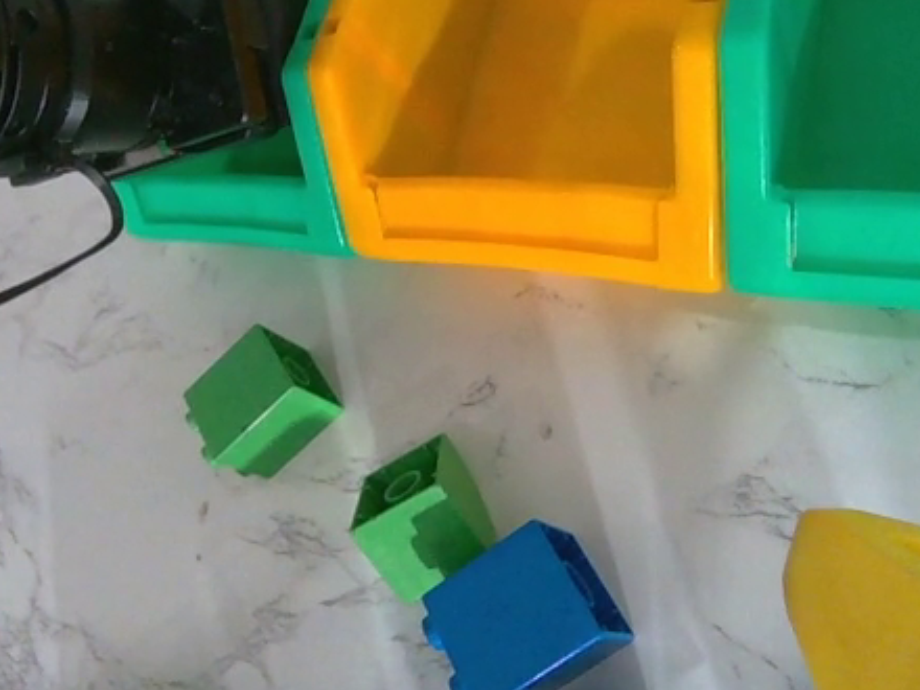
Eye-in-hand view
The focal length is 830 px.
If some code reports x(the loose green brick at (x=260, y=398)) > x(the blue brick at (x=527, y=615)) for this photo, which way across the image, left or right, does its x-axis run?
Left

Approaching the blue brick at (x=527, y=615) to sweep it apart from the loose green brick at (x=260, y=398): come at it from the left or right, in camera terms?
Left

